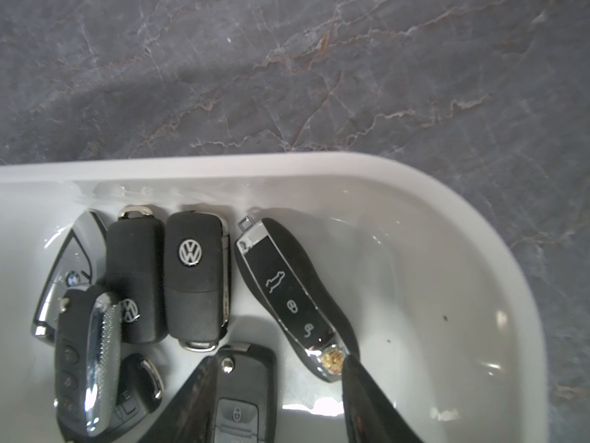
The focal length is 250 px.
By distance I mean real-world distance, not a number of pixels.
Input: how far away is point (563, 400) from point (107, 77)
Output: 28.8 cm
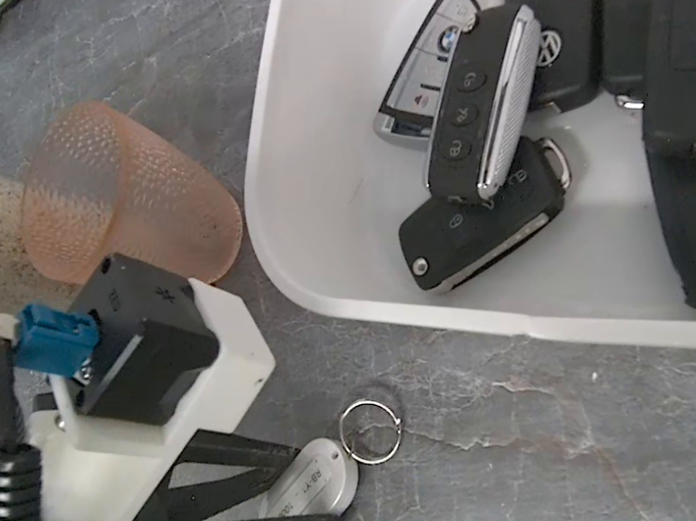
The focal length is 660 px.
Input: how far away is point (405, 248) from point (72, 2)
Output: 34.4 cm
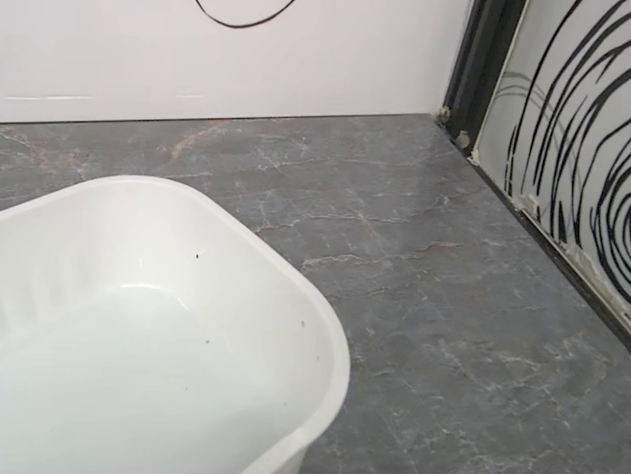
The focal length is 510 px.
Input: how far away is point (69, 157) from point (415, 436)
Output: 30.5 cm
